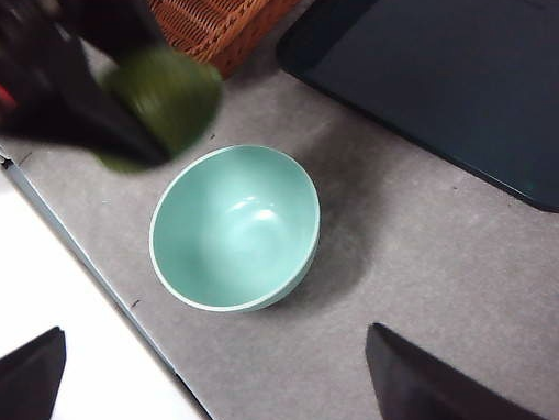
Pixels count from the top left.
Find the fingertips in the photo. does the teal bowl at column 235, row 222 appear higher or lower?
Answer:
Higher
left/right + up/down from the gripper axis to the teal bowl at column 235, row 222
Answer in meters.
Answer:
Right by 0.014 meters and down by 0.066 meters
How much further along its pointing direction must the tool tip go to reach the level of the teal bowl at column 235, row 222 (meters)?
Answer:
0.249 meters
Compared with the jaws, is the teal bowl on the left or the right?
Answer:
Right
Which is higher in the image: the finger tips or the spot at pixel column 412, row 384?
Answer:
The finger tips
